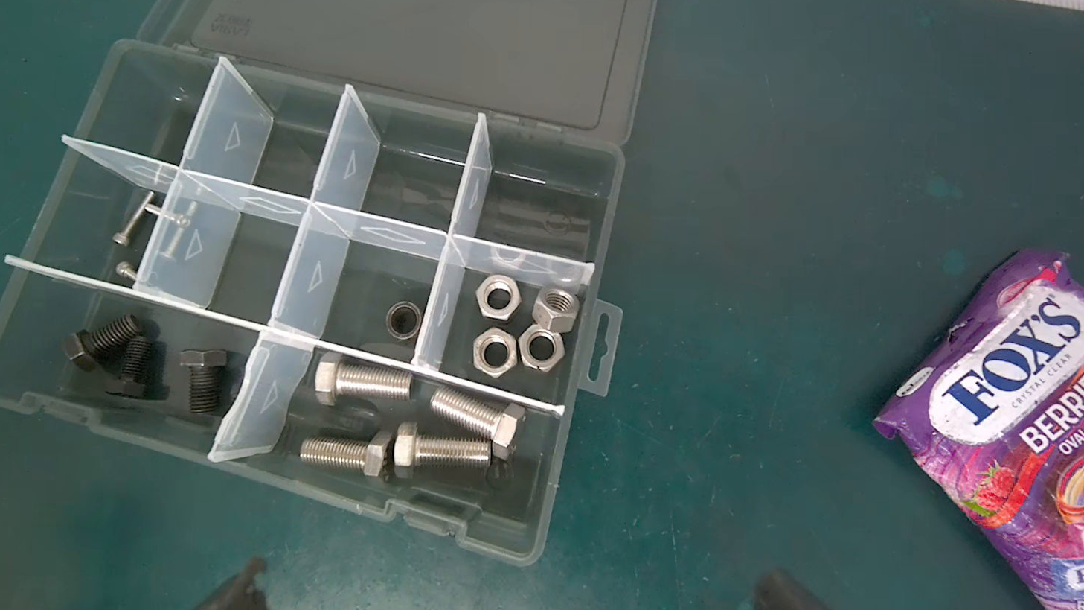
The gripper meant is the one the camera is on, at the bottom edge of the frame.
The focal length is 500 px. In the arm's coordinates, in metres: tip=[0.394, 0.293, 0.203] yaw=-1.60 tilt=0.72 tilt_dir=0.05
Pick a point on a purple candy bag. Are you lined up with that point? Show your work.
Purple candy bag: pixel (1042, 415)
Where the gripper would land if lowered straight down: (526, 506)
Error right in the image ≈ 0.251 m
Error up in the image ≈ 0.040 m
Image right, in the arm's axes = (cos(yaw), sin(yaw)) = (cos(-1.60), sin(-1.60)) = (-0.029, -1.000)
Image up, in the arm's axes = (-sin(yaw), cos(yaw)) = (1.000, -0.029)
Move = error right × image right + error up × image up = 0.251 × (-0.029, -1.000) + 0.040 × (1.000, -0.029) = (0.033, -0.252) m
New position = tip + move = (0.394, 0.293) + (0.033, -0.252) = (0.427, 0.041) m
Distance to move = √(0.033² + (-0.252)²) = 0.254 m
Lined up (within 0.02 m)? 0.254 ≥ 0.02, so no
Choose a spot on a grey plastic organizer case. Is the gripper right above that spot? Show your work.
Grey plastic organizer case: pixel (219, 133)
Where the gripper would land if lowered straight down: (526, 506)
Error right in the image ≈ -0.168 m
Error up in the image ≈ 0.189 m
Image right, in the arm's axes = (cos(yaw), sin(yaw)) = (cos(-1.60), sin(-1.60)) = (-0.029, -1.000)
Image up, in the arm's axes = (-sin(yaw), cos(yaw)) = (1.000, -0.029)
Move = error right × image right + error up × image up = -0.168 × (-0.029, -1.000) + 0.189 × (1.000, -0.029) = (0.194, 0.163) m
New position = tip + move = (0.394, 0.293) + (0.194, 0.163) = (0.588, 0.456) m
Distance to move = √(0.194² + 0.163²) = 0.253 m
Lined up (within 0.02 m)? 0.253 ≥ 0.02, so no
